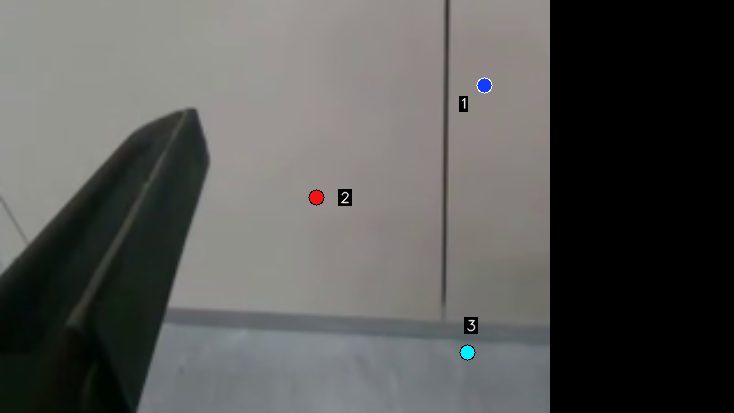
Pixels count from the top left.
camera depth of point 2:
58 centimetres
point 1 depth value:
47 centimetres
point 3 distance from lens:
76 centimetres
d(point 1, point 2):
17 centimetres
